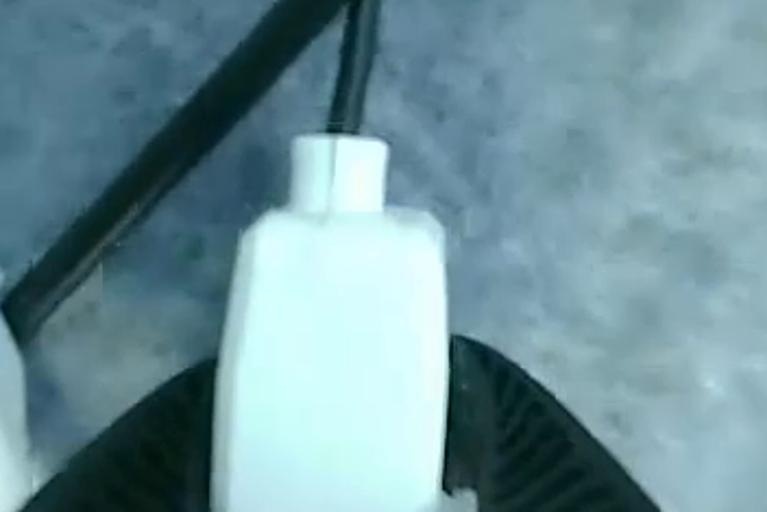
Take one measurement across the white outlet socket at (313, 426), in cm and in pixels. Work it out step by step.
True span ≈ 2.5 cm
Endpoints: (212, 422), (445, 433)
Span in pixels = √((445 − 212)² + (433 − 422)²) = 233 px
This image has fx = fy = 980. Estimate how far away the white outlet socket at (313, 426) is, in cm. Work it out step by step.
Distance from the camera = focal length × true span ÷ span in pixels = 980 × 2.5 ÷ 233 = 10.5 cm
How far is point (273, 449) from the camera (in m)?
0.102
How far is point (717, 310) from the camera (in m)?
0.136
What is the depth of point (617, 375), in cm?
13.7
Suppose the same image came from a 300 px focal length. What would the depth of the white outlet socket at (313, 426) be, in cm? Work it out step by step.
Distance from the camera = focal length × true span ÷ span in pixels = 300 × 2.5 ÷ 233 = 3.2 cm
